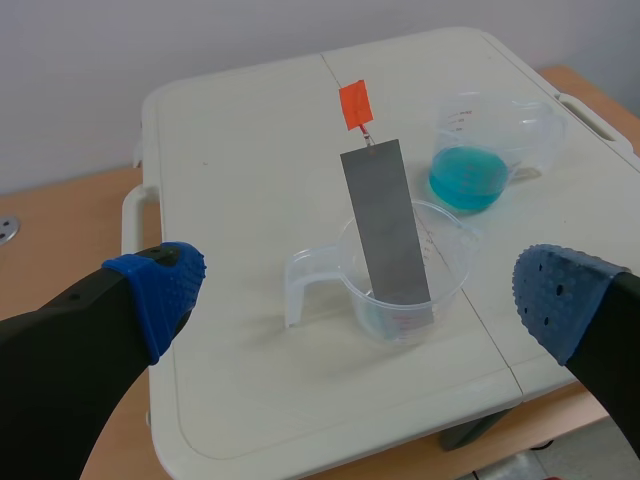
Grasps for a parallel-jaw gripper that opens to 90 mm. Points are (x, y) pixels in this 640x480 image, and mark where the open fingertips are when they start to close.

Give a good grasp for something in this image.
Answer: [[330, 133], [379, 121]]

